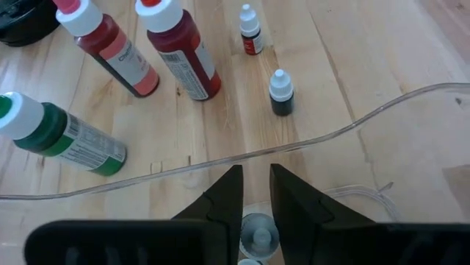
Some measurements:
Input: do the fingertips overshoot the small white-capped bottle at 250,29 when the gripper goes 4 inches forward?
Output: No
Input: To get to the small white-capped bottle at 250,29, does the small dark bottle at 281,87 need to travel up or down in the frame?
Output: Up
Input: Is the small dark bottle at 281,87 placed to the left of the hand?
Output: No
